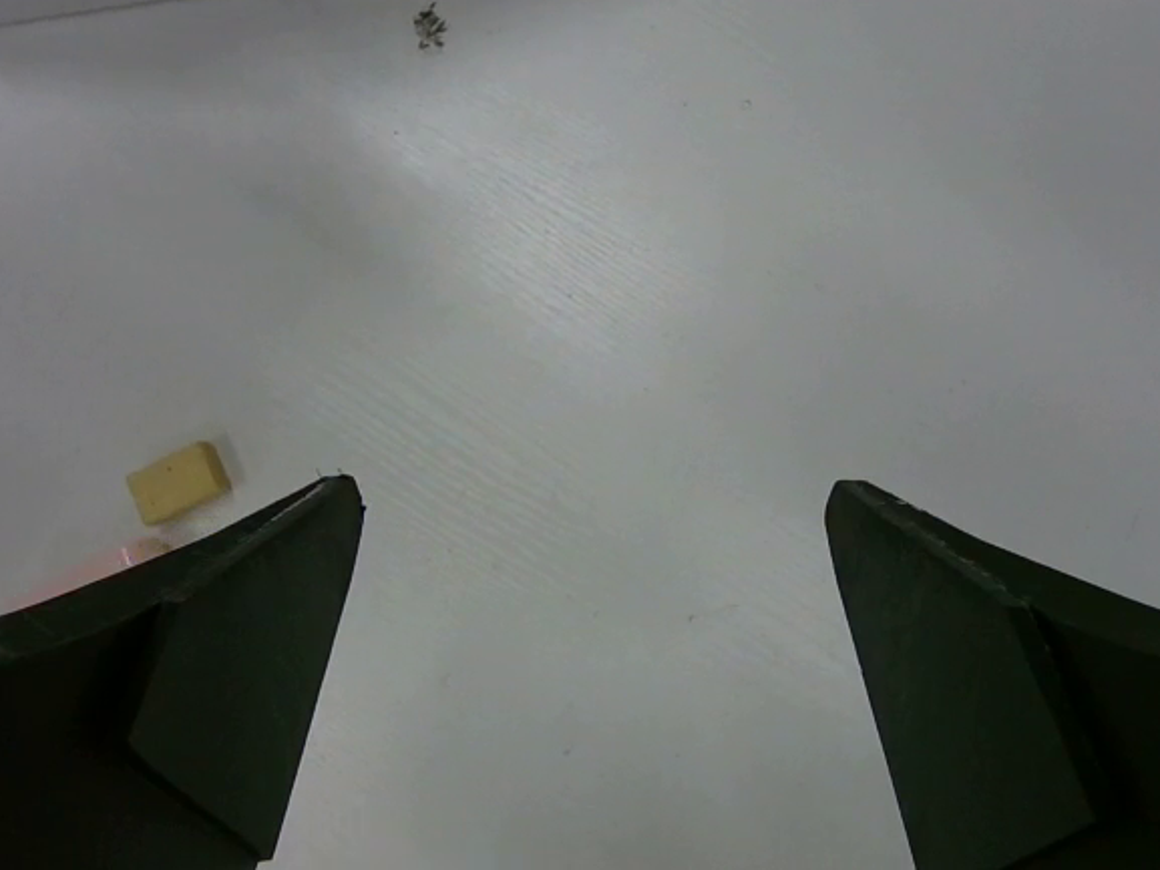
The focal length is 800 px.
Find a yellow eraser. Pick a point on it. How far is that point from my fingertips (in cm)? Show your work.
Where the fingertips would meet: at (588, 495), depth ≈ 14.9 cm
Yellow eraser: at (189, 477), depth ≈ 30.6 cm
Forward = object depth - fingertip depth = 30.6 - 14.9 = 15.7 cm
Right of the fingertips ≈ -15.5 cm
Down from the fingertips ≈ 1.5 cm
Total distance = √(forward² + right² + down²) = √(15.7² + (-15.5)² + 1.5²) = 22.1 cm
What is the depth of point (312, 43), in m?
0.341
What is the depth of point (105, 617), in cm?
8.2
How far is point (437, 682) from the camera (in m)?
0.304
